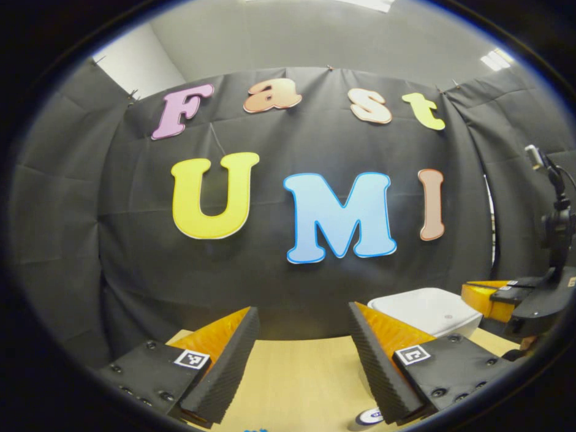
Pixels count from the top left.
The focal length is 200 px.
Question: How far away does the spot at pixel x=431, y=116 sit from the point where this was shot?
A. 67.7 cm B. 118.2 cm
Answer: A. 67.7 cm

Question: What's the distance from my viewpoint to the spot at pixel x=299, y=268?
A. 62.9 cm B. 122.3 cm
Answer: A. 62.9 cm

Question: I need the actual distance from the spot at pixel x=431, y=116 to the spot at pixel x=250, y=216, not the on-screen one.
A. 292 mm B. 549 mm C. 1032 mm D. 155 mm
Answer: C. 1032 mm

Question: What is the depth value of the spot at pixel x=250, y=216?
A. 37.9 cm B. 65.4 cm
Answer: B. 65.4 cm

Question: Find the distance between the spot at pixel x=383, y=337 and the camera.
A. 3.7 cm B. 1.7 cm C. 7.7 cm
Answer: C. 7.7 cm

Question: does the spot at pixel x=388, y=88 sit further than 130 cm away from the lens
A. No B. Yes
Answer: A. No

